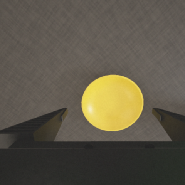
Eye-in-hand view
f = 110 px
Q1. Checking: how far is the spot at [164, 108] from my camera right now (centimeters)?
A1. 25.5 centimeters.

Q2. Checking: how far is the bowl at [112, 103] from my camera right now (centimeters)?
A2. 26.1 centimeters.

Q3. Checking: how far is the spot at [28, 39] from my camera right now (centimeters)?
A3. 23.8 centimeters.

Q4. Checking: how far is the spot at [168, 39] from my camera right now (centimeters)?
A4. 20.6 centimeters.

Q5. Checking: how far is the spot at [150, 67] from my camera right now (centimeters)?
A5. 22.7 centimeters.

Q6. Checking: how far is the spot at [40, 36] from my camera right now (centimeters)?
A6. 23.3 centimeters.

